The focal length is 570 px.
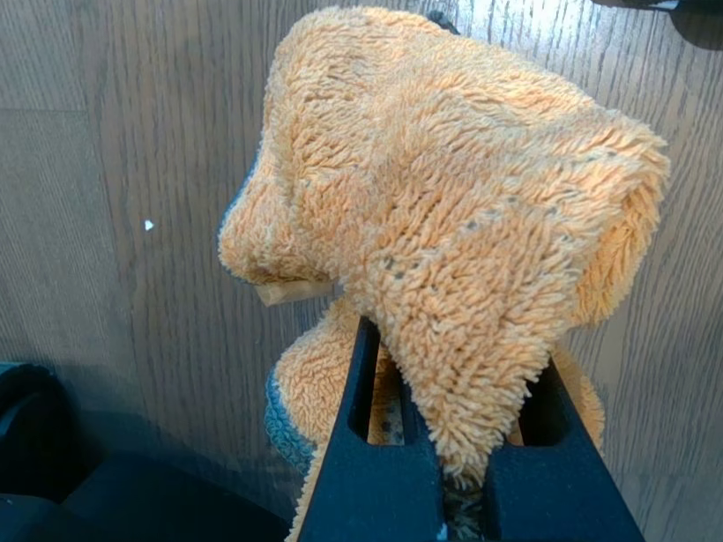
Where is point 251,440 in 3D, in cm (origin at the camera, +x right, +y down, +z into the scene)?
(-9.9, 15.2, 50.7)

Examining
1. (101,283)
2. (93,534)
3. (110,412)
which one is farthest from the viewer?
(110,412)

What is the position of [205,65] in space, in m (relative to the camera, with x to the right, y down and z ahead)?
(-0.104, -0.137, 0.387)

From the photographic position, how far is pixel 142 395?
0.497 metres

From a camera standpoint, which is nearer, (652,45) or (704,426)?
(652,45)

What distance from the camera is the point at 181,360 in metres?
0.481

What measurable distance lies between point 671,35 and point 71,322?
1.622 ft

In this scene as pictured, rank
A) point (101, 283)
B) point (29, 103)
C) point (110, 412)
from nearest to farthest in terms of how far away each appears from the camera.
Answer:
point (29, 103) → point (101, 283) → point (110, 412)

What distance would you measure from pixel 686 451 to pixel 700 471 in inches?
1.16

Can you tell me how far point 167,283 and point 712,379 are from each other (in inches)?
17.96

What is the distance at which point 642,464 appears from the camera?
0.497 meters

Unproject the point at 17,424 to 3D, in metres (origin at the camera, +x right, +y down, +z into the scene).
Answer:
(-0.255, 0.114, 0.425)

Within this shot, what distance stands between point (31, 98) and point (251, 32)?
0.535 feet

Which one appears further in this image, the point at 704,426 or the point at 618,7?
the point at 704,426

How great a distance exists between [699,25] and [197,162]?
0.351 meters

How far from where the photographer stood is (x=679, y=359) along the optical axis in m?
0.451

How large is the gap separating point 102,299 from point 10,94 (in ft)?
0.524

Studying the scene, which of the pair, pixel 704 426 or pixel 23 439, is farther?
pixel 704 426

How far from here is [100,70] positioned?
39.3 centimetres

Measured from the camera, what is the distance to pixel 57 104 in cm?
40.4

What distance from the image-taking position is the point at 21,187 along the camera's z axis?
0.431 m

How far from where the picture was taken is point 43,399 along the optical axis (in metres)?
0.467

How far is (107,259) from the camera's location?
449 millimetres
